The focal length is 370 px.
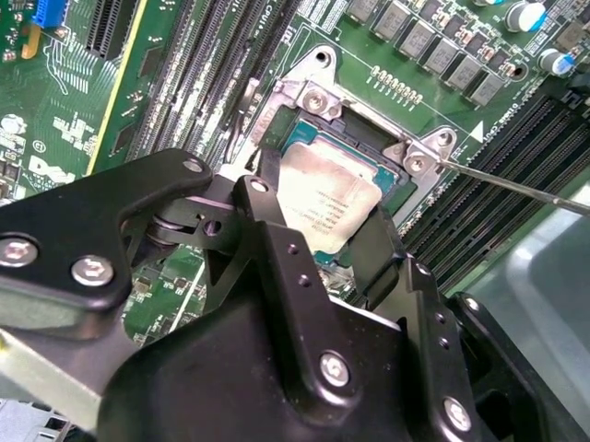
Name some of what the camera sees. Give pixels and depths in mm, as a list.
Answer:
- open socket (318, 96): 128 mm

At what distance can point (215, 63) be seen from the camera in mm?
129

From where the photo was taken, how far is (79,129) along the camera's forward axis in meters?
0.146

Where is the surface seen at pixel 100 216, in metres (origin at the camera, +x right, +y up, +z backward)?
(-0.040, 0.000, -0.075)

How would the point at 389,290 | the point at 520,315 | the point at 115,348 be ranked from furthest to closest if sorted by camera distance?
the point at 520,315 > the point at 389,290 > the point at 115,348

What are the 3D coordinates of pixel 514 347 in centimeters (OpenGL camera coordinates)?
(6.5, -3.8, -10.6)

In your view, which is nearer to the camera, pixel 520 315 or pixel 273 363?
pixel 273 363

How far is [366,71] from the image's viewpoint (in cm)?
13.1

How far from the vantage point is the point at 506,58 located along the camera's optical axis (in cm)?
12.6

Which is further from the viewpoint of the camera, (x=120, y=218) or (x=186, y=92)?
(x=186, y=92)

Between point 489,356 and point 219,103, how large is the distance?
0.121 m

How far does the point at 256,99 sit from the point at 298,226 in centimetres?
5.4

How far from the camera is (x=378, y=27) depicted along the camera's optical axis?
0.117 metres

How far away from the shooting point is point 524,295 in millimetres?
156

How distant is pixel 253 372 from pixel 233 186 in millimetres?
67

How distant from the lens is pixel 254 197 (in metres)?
0.107

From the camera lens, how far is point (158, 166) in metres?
0.099

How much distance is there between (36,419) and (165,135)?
20.0cm
